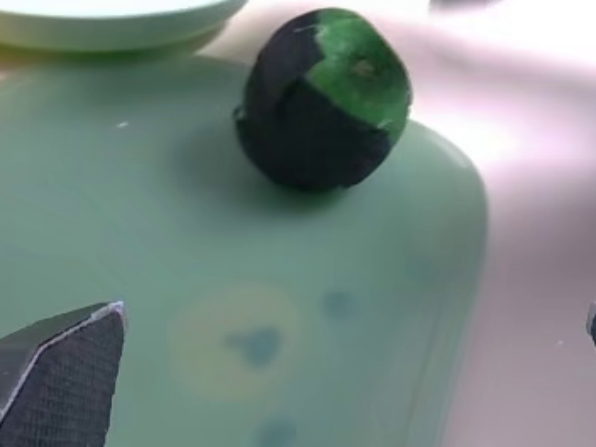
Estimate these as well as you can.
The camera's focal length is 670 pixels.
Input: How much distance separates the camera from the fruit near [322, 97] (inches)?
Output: about 8.4 in
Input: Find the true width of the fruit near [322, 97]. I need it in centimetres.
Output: about 6.1 cm
